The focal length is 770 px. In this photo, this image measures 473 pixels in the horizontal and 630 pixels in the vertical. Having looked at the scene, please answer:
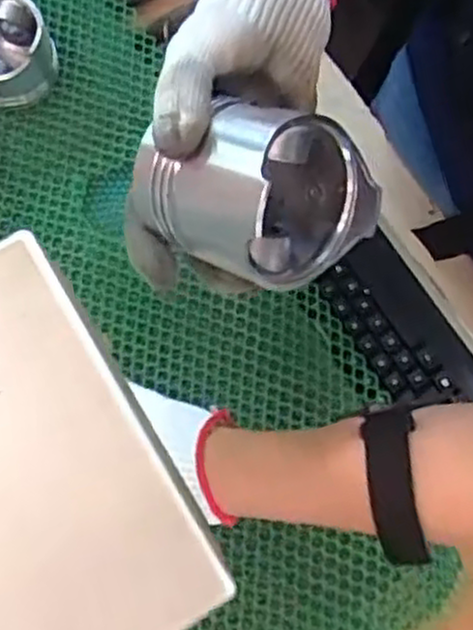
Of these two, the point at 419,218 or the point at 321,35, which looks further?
the point at 419,218

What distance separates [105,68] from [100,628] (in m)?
0.537

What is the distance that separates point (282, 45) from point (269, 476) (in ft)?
0.731

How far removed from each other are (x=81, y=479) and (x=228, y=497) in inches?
10.54

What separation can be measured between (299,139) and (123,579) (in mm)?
197

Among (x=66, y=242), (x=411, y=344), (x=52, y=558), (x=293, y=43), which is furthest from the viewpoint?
(x=411, y=344)

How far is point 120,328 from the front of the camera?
0.597 metres

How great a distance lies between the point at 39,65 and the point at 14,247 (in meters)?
0.429

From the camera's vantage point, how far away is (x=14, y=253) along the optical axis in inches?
7.13

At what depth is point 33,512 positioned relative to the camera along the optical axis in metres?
0.178

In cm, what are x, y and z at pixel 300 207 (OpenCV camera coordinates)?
(3.0, -5.2, 36.4)

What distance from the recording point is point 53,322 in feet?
0.596

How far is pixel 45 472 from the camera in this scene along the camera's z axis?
0.179 meters

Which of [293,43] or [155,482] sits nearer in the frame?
[155,482]

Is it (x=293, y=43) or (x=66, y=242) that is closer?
(x=293, y=43)

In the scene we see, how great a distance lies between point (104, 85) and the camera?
627 millimetres

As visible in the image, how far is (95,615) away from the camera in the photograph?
0.582 ft

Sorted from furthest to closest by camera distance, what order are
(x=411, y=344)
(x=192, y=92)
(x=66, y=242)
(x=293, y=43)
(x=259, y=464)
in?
(x=411, y=344) → (x=66, y=242) → (x=259, y=464) → (x=293, y=43) → (x=192, y=92)

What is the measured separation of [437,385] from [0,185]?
16.29 inches

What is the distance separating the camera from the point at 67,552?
0.178 metres

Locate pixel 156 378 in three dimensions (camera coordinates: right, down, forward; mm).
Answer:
(-62, 46, 597)

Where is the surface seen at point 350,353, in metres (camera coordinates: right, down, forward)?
(0.086, 0.026, 0.613)

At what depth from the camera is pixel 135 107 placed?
62.8 centimetres
